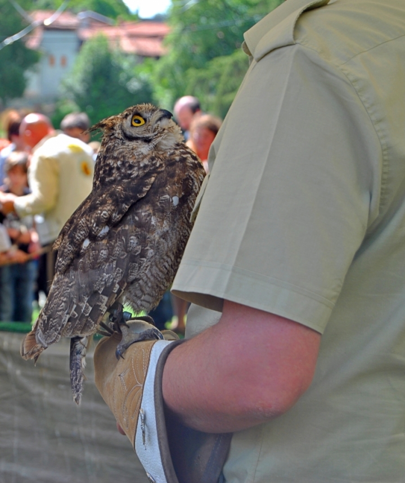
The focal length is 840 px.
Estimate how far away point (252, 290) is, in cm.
65.7
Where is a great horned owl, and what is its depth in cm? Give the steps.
Position in the image: (120, 232)
Endpoints: (75, 398), (169, 113)
Size in pixels = √((169 − 75)² + (398 − 113)²) = 300 px
Real size ≈ 40.0 cm
Depth = focal length × real size ÷ size in pixels = 840 × 40.0 ÷ 300 = 112.0 cm
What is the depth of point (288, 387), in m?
0.670
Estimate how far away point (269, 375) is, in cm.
66.7
